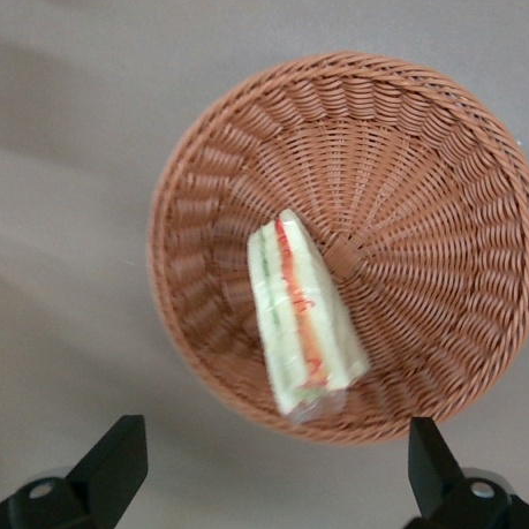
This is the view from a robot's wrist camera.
Would moving the gripper 18 inches in its pointing direction leave it still before the basket at (x=409, y=184)? (Y/N)
N
From the wrist camera's point of view, how high or low is the basket at (x=409, y=184) relative to the gripper's aim? Say it as you would aloud.
four inches up
The gripper needs to line up with the basket at (x=409, y=184); what side-to-side move does that take? Say it as you would aloud.
three inches to the right
